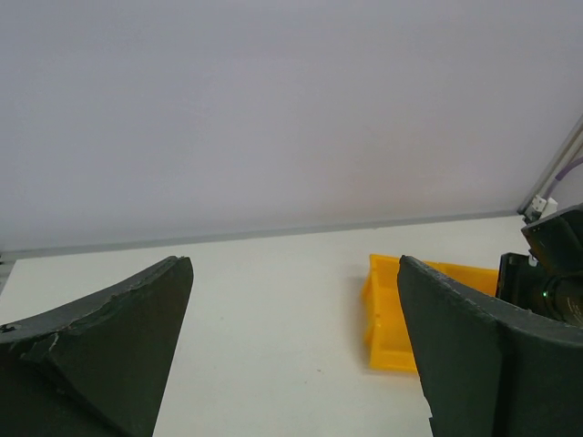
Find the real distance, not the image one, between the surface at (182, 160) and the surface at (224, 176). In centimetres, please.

Best guess: 7.9 centimetres.

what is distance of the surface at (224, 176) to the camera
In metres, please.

Around 0.649 metres.

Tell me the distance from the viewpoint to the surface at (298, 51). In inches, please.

The camera is 20.9 inches from the surface at (298, 51).

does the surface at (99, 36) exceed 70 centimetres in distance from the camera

No

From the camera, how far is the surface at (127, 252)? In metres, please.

It's about 0.669 metres away.

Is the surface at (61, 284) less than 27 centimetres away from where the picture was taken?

No

